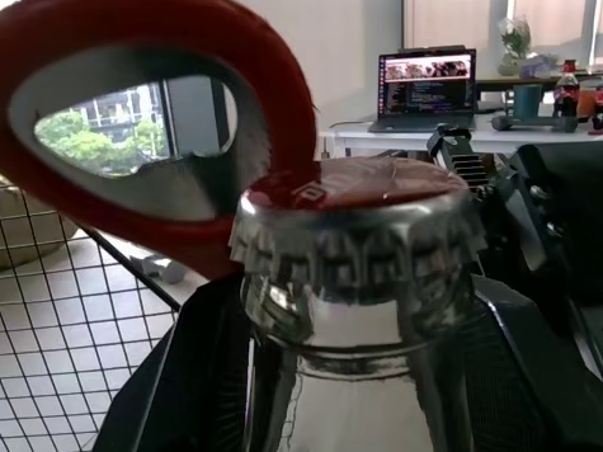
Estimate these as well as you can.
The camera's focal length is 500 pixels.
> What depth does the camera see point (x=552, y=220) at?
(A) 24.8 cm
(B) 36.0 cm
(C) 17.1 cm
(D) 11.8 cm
D
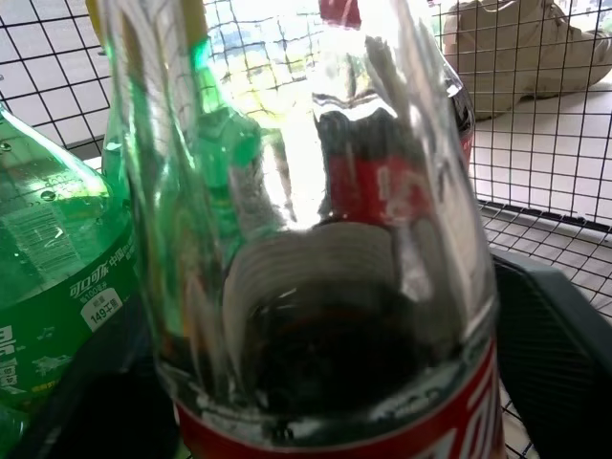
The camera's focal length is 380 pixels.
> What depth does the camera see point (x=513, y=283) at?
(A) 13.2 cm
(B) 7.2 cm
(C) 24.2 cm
B
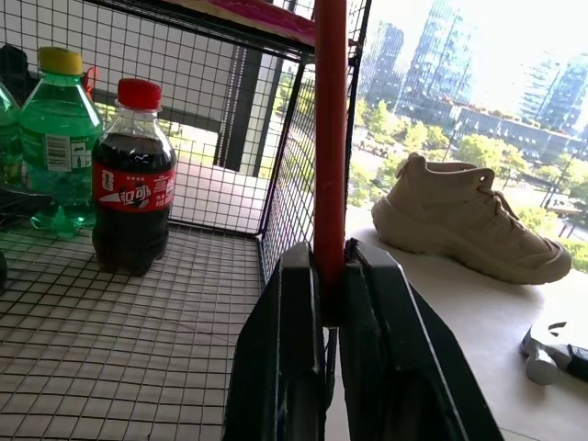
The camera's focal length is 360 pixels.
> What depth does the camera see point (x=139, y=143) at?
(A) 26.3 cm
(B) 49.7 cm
A
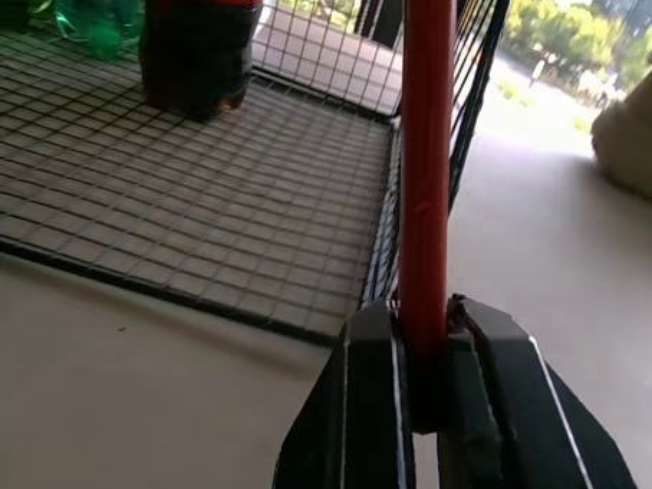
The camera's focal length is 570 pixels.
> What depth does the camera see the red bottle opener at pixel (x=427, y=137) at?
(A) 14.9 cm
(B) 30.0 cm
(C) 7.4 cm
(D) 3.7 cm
C
